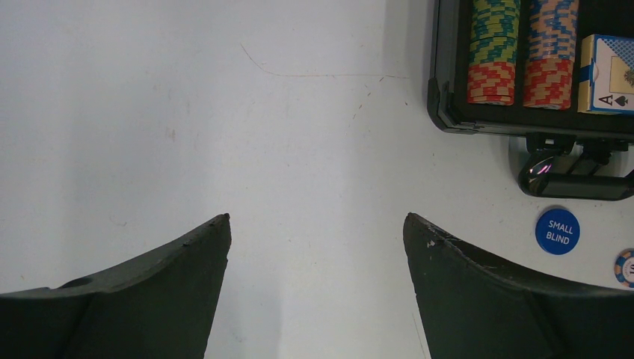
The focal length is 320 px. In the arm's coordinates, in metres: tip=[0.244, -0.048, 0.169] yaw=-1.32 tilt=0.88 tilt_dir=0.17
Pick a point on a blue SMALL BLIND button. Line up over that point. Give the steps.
Blue SMALL BLIND button: pixel (558, 231)
Going straight down, the gripper lands at: (301, 200)
Gap right in the image ≈ 0.272 m
Gap up in the image ≈ -0.036 m
Image right, in the arm's axes = (cos(yaw), sin(yaw)) = (cos(-1.32), sin(-1.32)) = (0.248, -0.969)
Image up, in the arm's axes = (-sin(yaw), cos(yaw)) = (0.969, 0.248)
Move = gap right × image right + gap up × image up = 0.272 × (0.248, -0.969) + (-0.036) × (0.969, 0.248) = (0.033, -0.272) m
Target = tip + move = (0.244, -0.048) + (0.033, -0.272) = (0.277, -0.320) m
Length of the move = √(0.033² + (-0.272)²) = 0.274 m
Lined up before the move (within 0.02 m)? 0.274 ≥ 0.02, so no
